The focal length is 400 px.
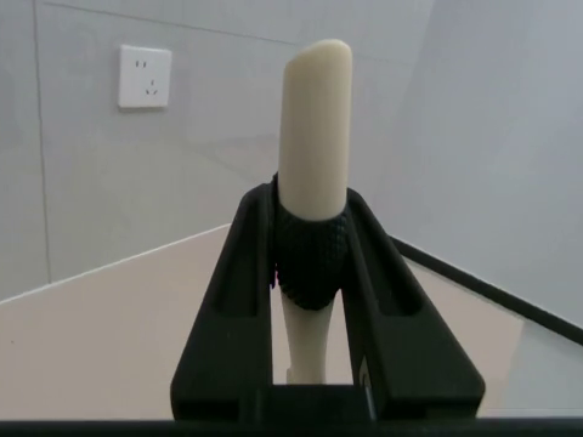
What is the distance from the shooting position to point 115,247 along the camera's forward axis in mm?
534

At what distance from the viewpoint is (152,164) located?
1.724 ft

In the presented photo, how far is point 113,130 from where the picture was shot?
0.454 meters

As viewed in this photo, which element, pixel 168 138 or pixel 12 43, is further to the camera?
pixel 168 138

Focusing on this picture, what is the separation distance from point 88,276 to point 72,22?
0.987 feet

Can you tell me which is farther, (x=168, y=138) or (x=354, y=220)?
(x=168, y=138)

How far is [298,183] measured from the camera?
0.091m

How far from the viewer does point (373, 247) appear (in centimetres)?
9.5

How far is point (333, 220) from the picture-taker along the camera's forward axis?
0.306ft

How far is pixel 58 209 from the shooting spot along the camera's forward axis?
43.9cm

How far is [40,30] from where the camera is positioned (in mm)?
351

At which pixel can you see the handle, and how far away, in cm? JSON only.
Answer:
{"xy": [316, 109], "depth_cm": 8.5}

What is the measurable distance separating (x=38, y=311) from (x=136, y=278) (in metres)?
0.129

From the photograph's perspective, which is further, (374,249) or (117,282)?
(117,282)

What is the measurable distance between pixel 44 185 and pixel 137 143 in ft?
0.394

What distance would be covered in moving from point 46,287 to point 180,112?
27.7 centimetres

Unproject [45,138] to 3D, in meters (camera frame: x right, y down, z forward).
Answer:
(-0.251, -0.081, 0.394)

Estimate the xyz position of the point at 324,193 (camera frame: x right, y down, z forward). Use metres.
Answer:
(0.007, -0.006, 0.091)
